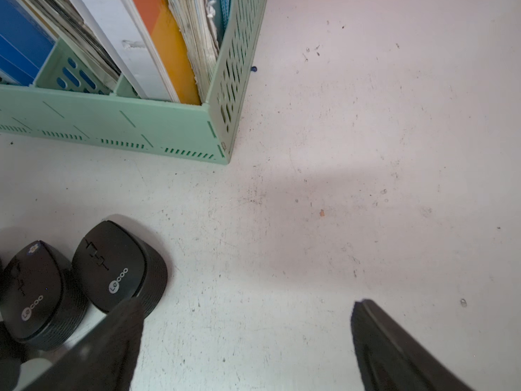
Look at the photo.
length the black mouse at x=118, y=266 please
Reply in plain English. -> A ruler laid along the black mouse at x=118, y=266 would read about 92 mm.
